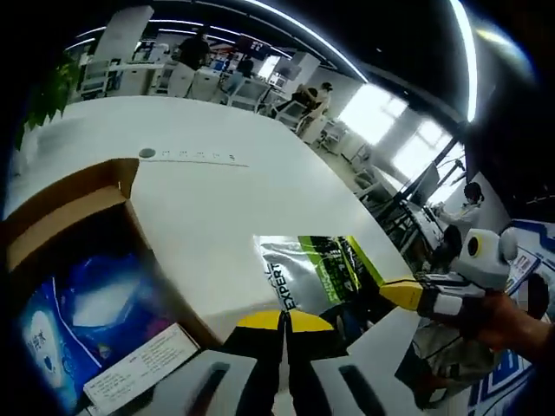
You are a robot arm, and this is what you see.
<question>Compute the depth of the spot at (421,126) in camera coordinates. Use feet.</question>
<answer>~9.1 feet</answer>
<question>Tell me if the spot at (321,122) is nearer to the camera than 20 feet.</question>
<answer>yep</answer>
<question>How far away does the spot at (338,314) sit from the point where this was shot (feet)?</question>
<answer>~0.5 feet</answer>
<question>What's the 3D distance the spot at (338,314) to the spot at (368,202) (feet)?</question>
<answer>~7.2 feet</answer>
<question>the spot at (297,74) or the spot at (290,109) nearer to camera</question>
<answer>the spot at (290,109)</answer>
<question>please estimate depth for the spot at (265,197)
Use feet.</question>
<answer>~1.2 feet</answer>
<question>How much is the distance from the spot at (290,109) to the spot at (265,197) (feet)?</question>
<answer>~7.8 feet</answer>
